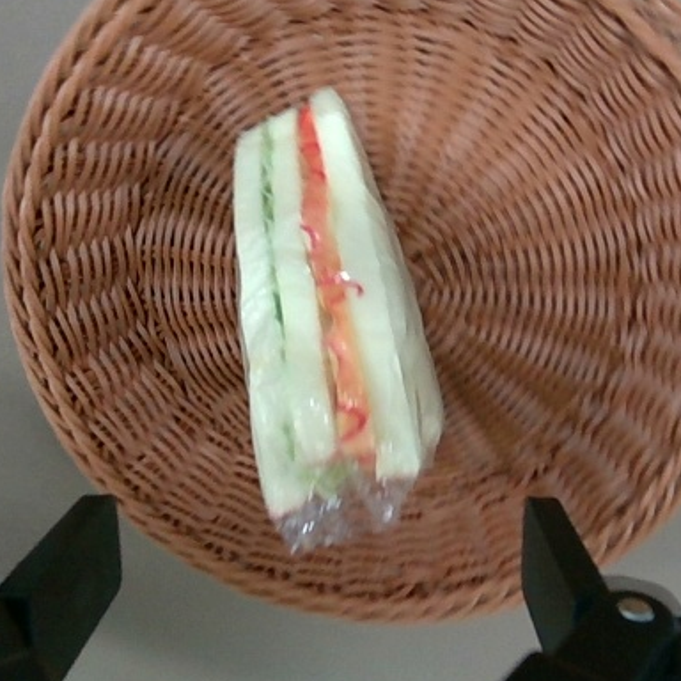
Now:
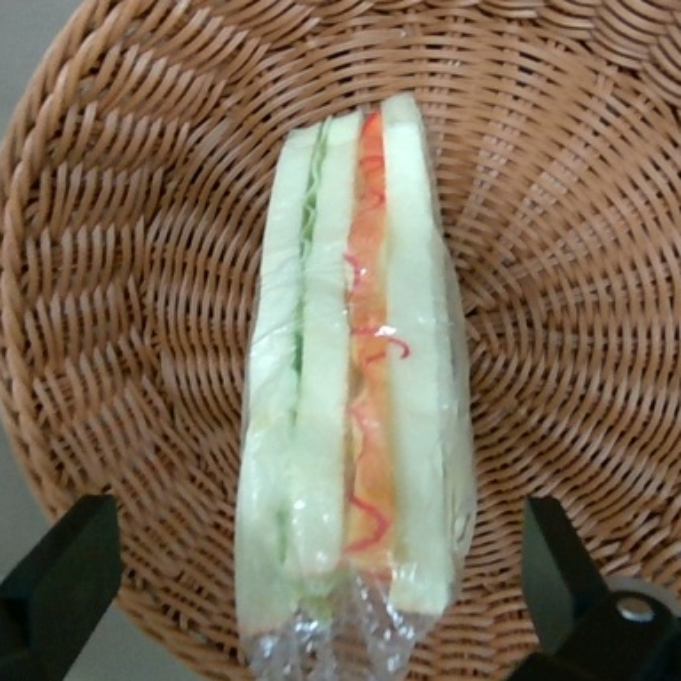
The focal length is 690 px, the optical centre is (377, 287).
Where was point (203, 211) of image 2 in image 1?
[179, 213]
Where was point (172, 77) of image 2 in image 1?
[135, 105]
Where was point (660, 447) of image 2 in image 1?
[589, 342]
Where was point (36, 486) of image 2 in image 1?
[83, 463]
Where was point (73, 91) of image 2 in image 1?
[57, 132]
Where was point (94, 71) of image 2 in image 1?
[71, 113]
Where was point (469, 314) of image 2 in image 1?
[412, 258]
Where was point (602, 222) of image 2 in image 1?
[509, 166]
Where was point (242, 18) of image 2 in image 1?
[183, 48]
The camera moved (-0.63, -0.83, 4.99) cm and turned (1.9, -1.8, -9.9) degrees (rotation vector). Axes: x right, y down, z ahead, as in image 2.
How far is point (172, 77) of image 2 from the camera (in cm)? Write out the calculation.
Match in image 1: (135, 105)
Lens distortion: small
Without the rotation = (135, 105) rotated by (-1.9, 1.8, 9.9) degrees = (193, 95)
Shift in x = 193 - 172 = 21 px
Pixels from centre = 193 - 377 = -184 px
Depth = (focal length × move right - pixels from centre × move ahead) / shift = (690 × (-0.63) - (-184) × 4.99) / 21 = (-434.7 - (-918.16)) / 21 = 483.46 / 21 = 23.0 cm
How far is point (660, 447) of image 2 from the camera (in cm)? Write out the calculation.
Match in image 1: (589, 342)
Lens distortion: small
Without the rotation = (589, 342) rotated by (-1.9, 1.8, 9.9) degrees = (599, 404)
Shift in x = 599 - 660 = -61 px
Pixels from centre = 599 - 377 = 222 px
Depth = (focal length × move right - pixels from centre × move ahead) / shift = (690 × (-0.63) - 222 × 4.99) / (-61) = (-434.7 - 1107.78) / (-61) = -1542.48 / (-61) = 25.3 cm
